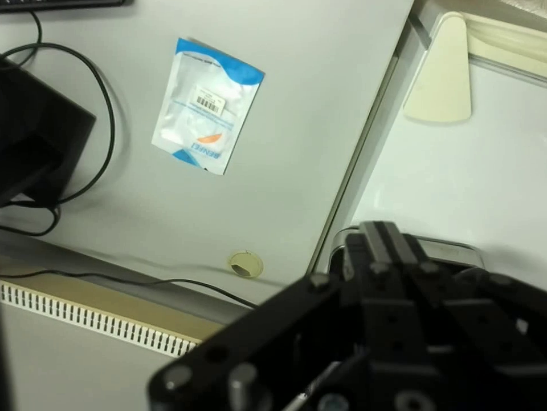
Operator: is the spot at (322, 295) further away than 7 cm from cam
Robot: yes
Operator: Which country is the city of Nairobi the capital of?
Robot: Nairobi is the capital of Kenya.
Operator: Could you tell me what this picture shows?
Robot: It shows a pale desk from above with a small packet and some cables on it, next to a white surface, with a dark mechanical gripper reaching in from the lower right.
Operator: Measure how far the spot at (272, 259) and the packet seen at (208, 109) are from each other. Answer in a sentence.
Robot: The distance separating the spot at (272, 259) and the packet seen at (208, 109) is roughly 31.5 cm.
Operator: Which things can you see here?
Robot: I can see a packet with a barcode label, some cables, a dark object on the left, a round cable-hole cover, a slotted cream strip, a white surface on the right and part of a dark gripper.
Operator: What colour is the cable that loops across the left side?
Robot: The cable is black.
Operator: How much distance separates the camera from the spot at (272, 259)? Answer in a sentence.
Robot: The z-distance from the camera to the spot at (272, 259) is 83.2 cm.
Operator: please estimate depth for the packet seen at (208, 109)
Tell me briefly.
Robot: The packet seen at (208, 109) sits 69.8 cm from the camera.
